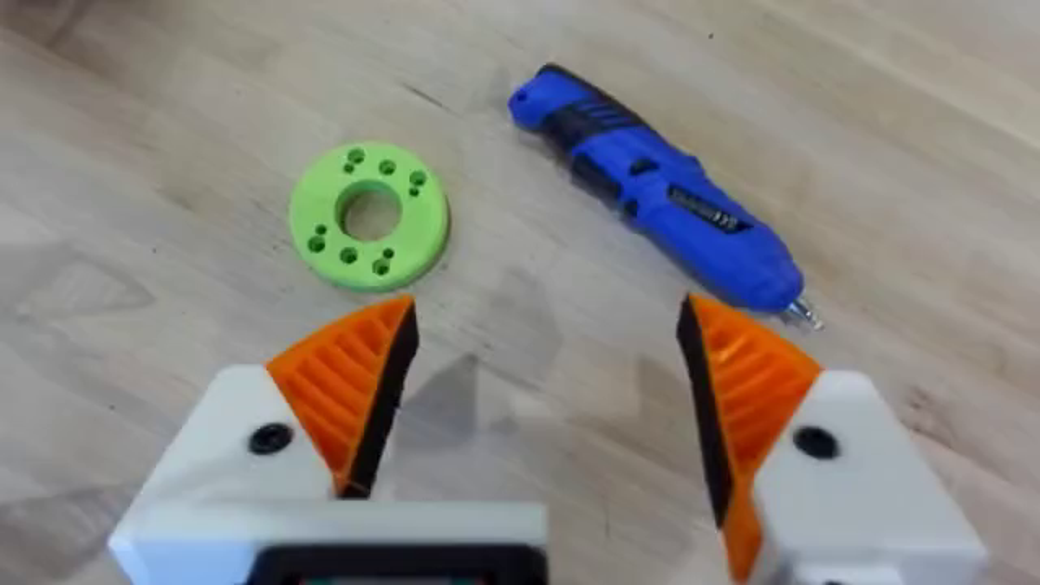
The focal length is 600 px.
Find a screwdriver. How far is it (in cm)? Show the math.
Pixel: (660, 184)
Edge pixels: (528, 79), (820, 323)
Apparent size = √((820 - 528)² + (323 - 79)²) = 381 px
Real size ≈ 23.5 cm
Depth = focal length × real size / apparent size = 600 × 23.5 / 381 = 37.0 cm
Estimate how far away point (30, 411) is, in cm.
32.1
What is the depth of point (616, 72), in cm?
40.1
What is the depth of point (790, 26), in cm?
42.3
